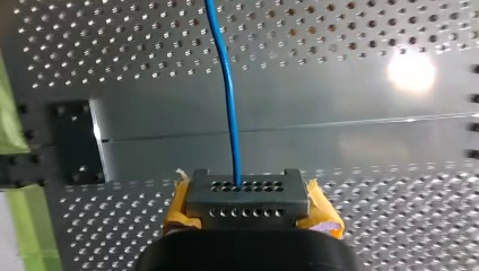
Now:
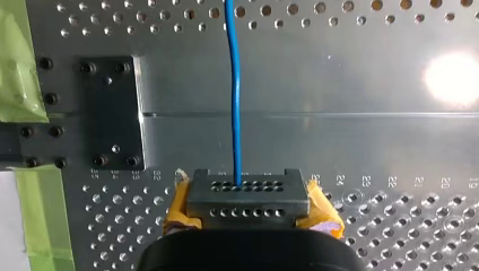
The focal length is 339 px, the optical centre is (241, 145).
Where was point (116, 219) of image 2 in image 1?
[89, 222]
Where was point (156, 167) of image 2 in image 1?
[116, 179]
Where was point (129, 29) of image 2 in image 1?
[84, 81]
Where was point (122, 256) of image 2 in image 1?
[97, 250]
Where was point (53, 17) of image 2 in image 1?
[25, 74]
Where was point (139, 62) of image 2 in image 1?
[94, 104]
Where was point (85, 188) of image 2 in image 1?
[63, 200]
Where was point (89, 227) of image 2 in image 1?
[69, 230]
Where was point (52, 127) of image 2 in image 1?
[32, 155]
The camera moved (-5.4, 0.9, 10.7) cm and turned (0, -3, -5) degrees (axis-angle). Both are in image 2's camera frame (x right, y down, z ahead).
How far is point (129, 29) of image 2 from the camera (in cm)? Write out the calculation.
In image 1: (84, 81)
Lens distortion: small
Corrected for the turn = (84, 81) rotated by (0, 3, 5) degrees = (111, 70)
Parallax in y = 70 - 29 = 41 px
Pixels from centre = 70 - 145 = -75 px
Depth = (focal length * move down - pixels from centre * move ahead) / parallax = (339 * 0.9 - (-75) * 10.7) / 41 = (305.1 - (-802.5)) / 41 = 1107.6 / 41 = 27.0 cm
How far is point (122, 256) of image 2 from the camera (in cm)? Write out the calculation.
In image 1: (97, 250)
Lens distortion: small
Corrected for the turn = (97, 250) rotated by (0, 3, 5) degrees = (109, 236)
Parallax in y = 236 - 256 = -20 px
Pixels from centre = 236 - 145 = 91 px
Depth = (focal length * move down - pixels from centre * move ahead) / parallax = (339 * 0.9 - 91 * 10.7) / (-20) = (305.1 - 973.7) / (-20) = -668.6 / (-20) = 33.4 cm
